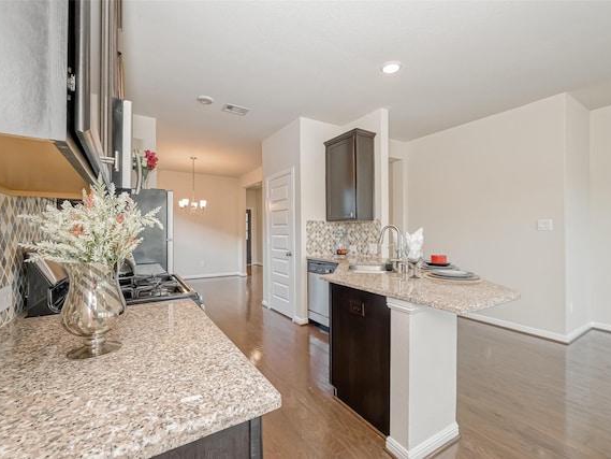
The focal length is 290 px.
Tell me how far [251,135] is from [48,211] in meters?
3.91

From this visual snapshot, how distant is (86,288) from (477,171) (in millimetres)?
4360

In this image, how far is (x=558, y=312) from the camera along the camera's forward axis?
3185mm

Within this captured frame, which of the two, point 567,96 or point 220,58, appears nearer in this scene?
point 220,58

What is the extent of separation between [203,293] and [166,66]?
403cm

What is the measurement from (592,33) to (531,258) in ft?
7.27

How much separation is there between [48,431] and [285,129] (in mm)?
3980

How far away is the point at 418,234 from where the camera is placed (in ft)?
6.04

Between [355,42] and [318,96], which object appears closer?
[355,42]

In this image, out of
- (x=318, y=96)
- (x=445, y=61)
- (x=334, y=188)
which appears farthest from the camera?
(x=334, y=188)

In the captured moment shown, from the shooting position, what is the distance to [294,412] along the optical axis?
1.92m

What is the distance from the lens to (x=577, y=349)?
2968 mm

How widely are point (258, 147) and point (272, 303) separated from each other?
2700 millimetres

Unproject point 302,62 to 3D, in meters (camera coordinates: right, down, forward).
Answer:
(-0.03, -1.46, 2.51)

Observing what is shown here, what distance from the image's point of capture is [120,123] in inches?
45.0

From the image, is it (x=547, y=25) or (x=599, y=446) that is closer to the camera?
(x=599, y=446)

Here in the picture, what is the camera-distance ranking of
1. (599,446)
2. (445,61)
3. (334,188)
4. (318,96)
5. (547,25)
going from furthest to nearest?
(334,188) → (318,96) → (445,61) → (547,25) → (599,446)

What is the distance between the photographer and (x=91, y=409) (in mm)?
574

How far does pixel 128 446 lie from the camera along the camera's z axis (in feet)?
1.58

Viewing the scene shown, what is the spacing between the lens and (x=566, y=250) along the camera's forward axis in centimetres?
315

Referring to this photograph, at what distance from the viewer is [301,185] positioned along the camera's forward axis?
3.73m

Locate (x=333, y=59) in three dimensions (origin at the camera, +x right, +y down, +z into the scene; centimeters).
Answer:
(24, -146, 247)

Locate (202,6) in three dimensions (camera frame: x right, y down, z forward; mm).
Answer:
(-677, -1453, 1848)
